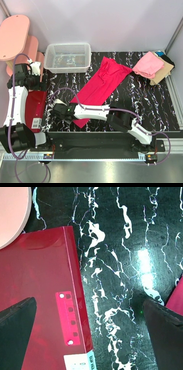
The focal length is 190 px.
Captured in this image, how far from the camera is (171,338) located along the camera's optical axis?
0.332ft

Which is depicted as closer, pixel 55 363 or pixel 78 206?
pixel 78 206

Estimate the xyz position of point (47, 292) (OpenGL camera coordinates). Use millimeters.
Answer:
(-75, -23, -323)

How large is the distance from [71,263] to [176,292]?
18.6cm

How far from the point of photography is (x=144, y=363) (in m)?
0.350

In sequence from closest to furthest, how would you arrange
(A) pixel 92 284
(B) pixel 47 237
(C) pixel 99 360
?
(B) pixel 47 237
(A) pixel 92 284
(C) pixel 99 360

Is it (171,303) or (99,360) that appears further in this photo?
(99,360)

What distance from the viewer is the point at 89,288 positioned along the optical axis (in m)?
0.328

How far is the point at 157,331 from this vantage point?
0.122m

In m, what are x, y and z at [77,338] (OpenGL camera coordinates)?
(-0.024, -0.106, -0.331)

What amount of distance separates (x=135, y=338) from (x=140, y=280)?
108 mm

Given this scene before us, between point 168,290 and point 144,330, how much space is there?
3.31 inches

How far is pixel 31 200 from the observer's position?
0.293 metres

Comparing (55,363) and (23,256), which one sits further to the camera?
(55,363)

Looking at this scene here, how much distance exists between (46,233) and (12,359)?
0.233 meters

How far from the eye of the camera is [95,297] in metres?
0.331

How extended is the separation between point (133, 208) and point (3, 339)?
0.913 feet

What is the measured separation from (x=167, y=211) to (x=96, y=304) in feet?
0.641

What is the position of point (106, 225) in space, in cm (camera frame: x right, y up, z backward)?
(2.5, 8.7, -31.1)

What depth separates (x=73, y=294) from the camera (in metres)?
0.317

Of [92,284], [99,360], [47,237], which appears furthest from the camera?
[99,360]

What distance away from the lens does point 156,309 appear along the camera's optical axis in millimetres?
125

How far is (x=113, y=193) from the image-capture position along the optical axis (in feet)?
0.990
